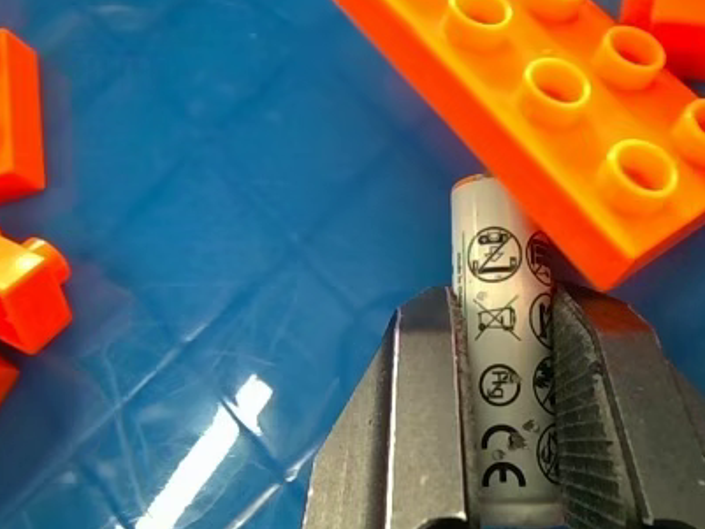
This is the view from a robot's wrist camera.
(1) Okay, the point at x=46, y=129 versus the point at x=475, y=32: which one's closer to the camera?
Solution: point at x=475, y=32
(2) The silver-grey battery at x=501, y=391 or the point at x=94, y=232, farther from camera?
Solution: point at x=94, y=232
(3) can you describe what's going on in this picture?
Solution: a metal gripper has a silver-grey battery with black symbols on it between its jaws, over a shiny blue surface. a big orange toy brick with round studs sits at the top right, partly over the battery, and more orange and red pieces poke in at the edges. there's a bright reflection on the blue near the bottom.
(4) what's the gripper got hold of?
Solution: a silver-grey battery
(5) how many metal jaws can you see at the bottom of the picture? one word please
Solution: two
